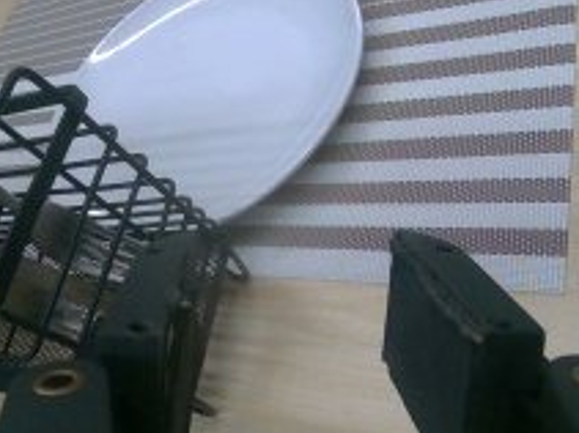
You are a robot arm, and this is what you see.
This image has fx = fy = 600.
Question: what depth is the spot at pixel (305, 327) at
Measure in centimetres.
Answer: ~25.0 centimetres.

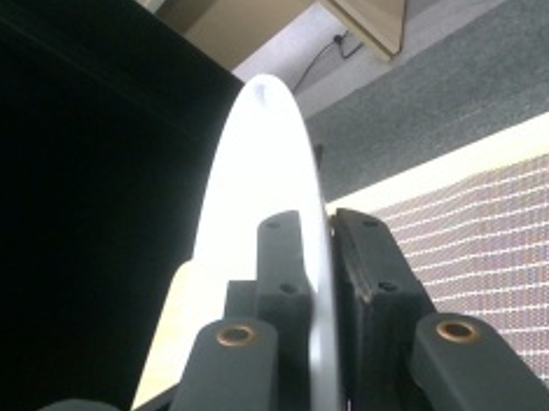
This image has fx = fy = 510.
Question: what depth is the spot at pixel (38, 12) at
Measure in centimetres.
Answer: ~131.8 centimetres.

